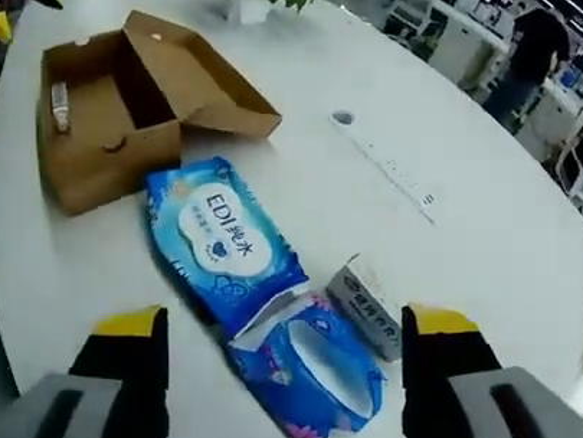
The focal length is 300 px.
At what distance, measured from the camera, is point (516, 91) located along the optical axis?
6.172ft

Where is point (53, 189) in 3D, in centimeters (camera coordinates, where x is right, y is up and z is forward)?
(-30.0, 2.6, 29.7)

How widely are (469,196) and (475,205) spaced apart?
2.0 centimetres

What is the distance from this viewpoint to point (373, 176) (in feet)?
1.486

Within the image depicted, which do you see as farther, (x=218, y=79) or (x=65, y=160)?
(x=218, y=79)

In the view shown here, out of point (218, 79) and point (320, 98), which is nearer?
point (218, 79)

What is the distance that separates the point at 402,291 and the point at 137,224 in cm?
32.1

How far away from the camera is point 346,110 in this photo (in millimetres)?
542

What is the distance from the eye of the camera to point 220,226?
0.975 feet

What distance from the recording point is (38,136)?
327 mm

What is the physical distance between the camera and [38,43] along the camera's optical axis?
45.1 cm

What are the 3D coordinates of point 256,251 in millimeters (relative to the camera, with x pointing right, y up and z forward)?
(-33, -32, 294)

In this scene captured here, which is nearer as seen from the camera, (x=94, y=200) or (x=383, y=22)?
(x=94, y=200)

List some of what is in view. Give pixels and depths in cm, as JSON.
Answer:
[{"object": "wipes pack", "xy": [222, 241], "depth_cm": 29.0}, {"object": "worktop", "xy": [426, 126], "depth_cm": 59.1}]

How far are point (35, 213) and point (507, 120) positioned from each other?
3.036 m

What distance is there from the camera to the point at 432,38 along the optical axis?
8.551 feet

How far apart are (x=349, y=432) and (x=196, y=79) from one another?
0.522 meters

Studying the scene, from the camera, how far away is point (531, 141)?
2.098 meters
